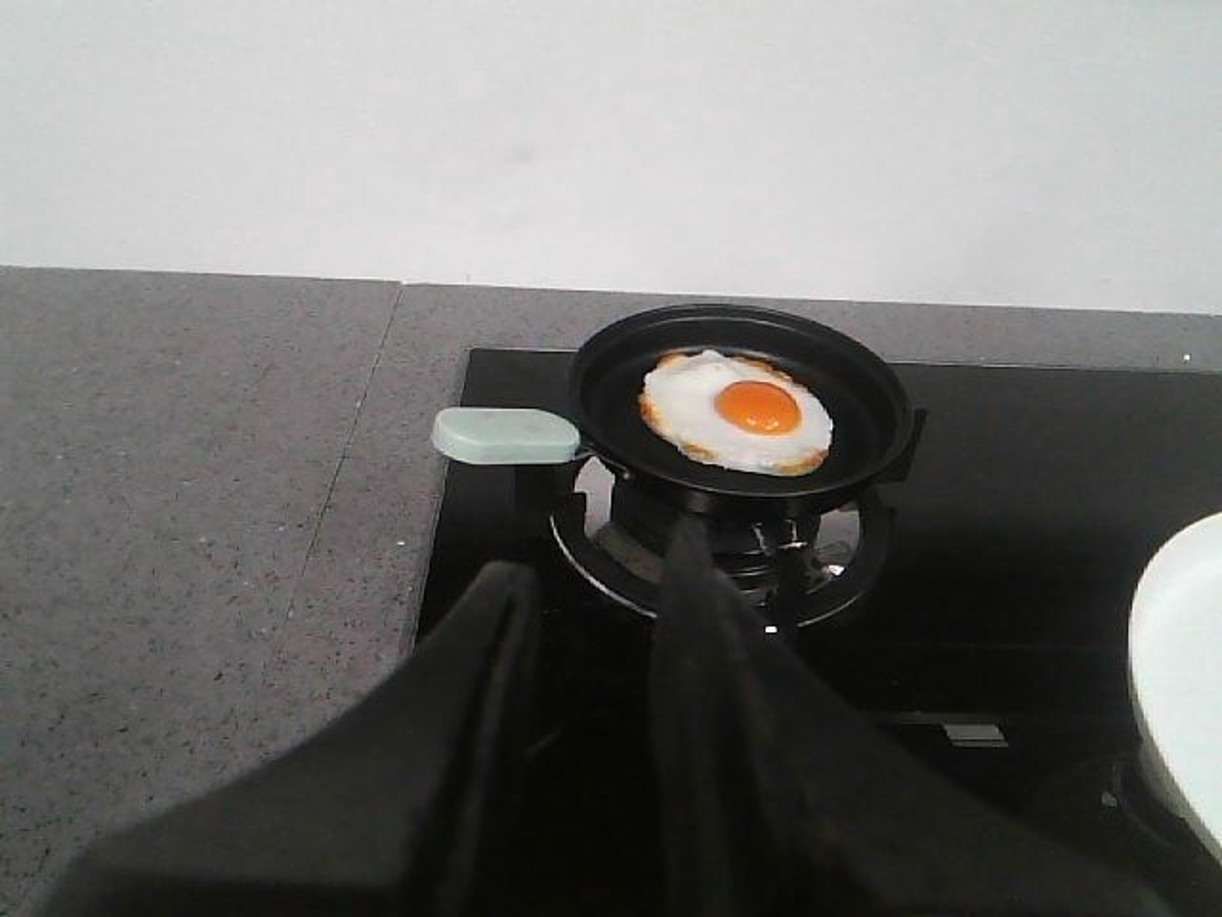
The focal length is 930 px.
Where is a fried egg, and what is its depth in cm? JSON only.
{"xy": [732, 411], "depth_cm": 45.1}
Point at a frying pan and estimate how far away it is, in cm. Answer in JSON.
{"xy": [860, 390], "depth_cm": 46.8}
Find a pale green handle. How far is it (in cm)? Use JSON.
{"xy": [468, 434], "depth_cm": 35.6}
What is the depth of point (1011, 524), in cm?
50.7
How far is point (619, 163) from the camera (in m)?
0.661
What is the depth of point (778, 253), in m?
0.704
